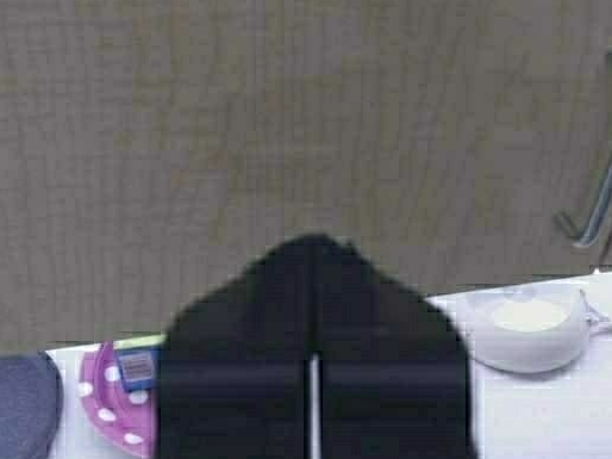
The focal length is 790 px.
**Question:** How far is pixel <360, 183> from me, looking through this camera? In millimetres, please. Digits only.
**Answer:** 370

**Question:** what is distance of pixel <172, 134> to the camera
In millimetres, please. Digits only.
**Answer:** 332

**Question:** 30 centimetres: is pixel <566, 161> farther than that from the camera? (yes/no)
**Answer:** Yes

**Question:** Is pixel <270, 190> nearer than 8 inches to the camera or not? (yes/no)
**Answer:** No

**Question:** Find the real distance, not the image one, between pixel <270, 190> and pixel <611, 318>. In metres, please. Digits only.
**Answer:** 0.592

